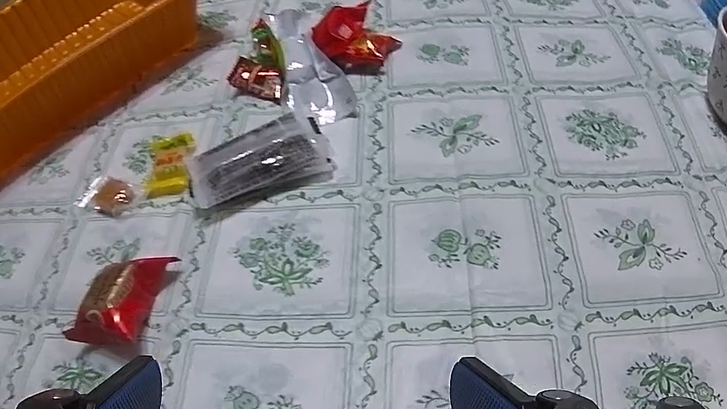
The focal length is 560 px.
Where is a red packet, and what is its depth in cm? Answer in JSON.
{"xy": [114, 310], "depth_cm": 26.8}
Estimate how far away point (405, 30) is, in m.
0.415
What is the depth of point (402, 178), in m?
0.324
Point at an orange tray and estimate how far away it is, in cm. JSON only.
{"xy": [73, 13], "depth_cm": 52.3}
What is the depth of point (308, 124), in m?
0.344
